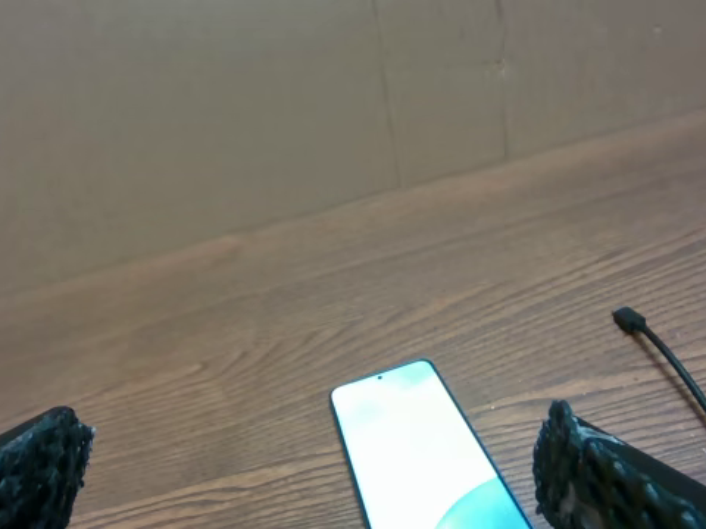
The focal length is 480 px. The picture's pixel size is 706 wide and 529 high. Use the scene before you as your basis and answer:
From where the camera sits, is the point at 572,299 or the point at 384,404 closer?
the point at 384,404

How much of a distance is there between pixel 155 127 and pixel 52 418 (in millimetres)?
532

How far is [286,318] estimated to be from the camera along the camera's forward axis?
17.07 inches

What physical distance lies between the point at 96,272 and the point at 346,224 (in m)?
0.336

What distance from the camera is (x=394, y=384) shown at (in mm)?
326

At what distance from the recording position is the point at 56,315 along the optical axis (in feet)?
1.725

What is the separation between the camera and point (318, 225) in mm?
591

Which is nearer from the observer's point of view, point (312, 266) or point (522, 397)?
point (522, 397)

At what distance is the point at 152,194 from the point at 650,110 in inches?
25.93

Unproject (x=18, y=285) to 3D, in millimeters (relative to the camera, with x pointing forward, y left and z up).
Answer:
(600, 445, -28)

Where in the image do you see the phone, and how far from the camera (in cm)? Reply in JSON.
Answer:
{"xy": [412, 441], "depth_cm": 28.5}

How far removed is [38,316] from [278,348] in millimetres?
334

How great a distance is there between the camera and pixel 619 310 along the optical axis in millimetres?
350

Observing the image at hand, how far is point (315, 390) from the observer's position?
13.66 inches

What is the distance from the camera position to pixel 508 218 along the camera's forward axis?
0.511 meters

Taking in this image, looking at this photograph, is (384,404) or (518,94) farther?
(518,94)

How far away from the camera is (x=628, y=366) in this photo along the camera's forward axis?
1.033 ft

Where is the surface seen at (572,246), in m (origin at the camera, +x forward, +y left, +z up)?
(0.443, -0.196, 0.016)
